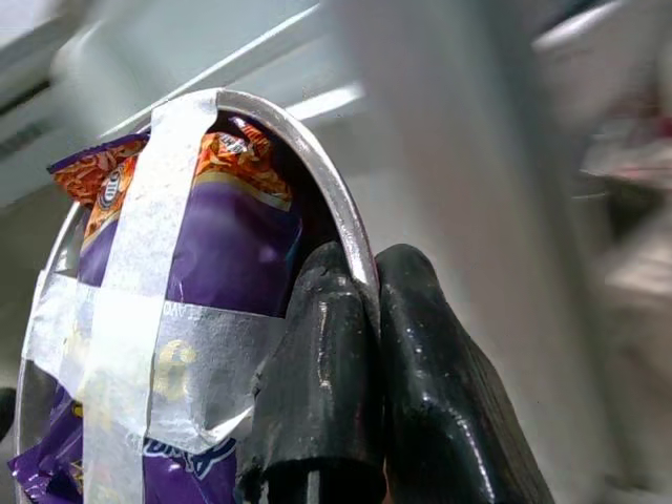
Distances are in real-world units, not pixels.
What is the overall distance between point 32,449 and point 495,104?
246mm

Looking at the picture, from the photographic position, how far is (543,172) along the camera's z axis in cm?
24.4

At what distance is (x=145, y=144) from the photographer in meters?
0.134

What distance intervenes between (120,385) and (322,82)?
187 millimetres

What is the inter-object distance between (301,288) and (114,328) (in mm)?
59

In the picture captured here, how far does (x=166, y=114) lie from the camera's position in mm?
130

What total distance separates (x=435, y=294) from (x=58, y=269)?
0.528 feet

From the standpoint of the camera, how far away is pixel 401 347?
6.2cm

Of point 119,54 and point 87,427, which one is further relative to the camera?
point 119,54

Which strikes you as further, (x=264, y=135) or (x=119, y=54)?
(x=119, y=54)

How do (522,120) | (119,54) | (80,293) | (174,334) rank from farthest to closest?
1. (119,54)
2. (522,120)
3. (80,293)
4. (174,334)

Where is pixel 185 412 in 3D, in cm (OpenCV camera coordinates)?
(-3.6, 3.9, 10.3)

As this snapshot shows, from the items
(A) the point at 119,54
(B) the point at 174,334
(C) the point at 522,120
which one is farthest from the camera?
(A) the point at 119,54

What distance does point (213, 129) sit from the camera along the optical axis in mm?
121

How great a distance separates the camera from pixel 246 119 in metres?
0.118

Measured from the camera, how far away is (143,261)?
114mm

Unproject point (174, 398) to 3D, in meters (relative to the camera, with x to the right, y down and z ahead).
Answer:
(-0.039, 0.036, 0.104)

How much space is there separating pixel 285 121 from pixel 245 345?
59mm

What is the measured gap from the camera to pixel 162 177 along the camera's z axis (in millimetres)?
120

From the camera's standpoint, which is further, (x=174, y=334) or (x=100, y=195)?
(x=100, y=195)

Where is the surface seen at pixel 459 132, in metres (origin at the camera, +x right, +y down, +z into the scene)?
(0.066, -0.062, 0.225)

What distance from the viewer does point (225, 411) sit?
0.340 ft

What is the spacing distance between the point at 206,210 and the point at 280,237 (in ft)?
0.067
